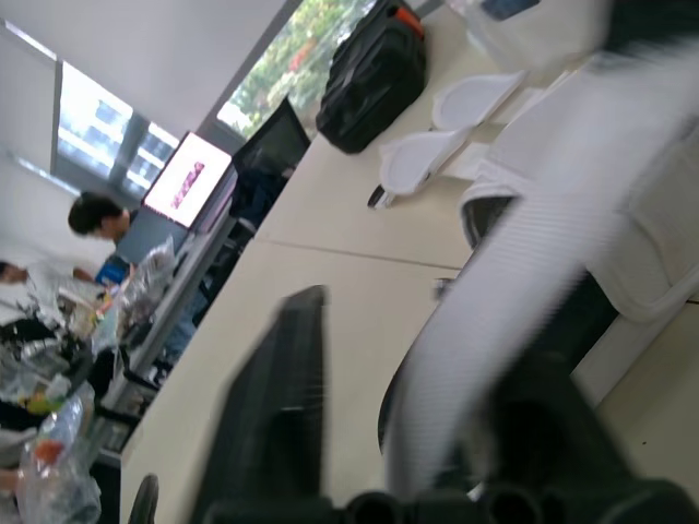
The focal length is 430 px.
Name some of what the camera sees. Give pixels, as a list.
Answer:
- strap (513, 307)

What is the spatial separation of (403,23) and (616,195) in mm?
466

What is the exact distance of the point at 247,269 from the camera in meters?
0.649

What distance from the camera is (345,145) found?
20.08 inches

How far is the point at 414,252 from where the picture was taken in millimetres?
309

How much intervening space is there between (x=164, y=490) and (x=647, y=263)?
18.40 inches

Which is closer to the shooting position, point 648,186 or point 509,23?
point 648,186

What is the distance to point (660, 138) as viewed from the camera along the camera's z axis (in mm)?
103

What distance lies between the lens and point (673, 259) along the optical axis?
13.2 centimetres

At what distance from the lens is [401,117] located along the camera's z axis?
486 millimetres

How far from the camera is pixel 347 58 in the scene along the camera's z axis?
54.8cm

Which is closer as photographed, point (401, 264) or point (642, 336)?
point (642, 336)

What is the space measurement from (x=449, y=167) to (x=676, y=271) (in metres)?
0.160

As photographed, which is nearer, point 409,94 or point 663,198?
point 663,198

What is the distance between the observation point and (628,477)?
6.1 cm

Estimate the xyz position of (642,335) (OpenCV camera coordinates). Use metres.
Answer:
(0.098, 0.023, 0.142)

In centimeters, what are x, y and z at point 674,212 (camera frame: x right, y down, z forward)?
(9.9, -1.7, 12.8)

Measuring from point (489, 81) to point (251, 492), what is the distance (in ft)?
0.944
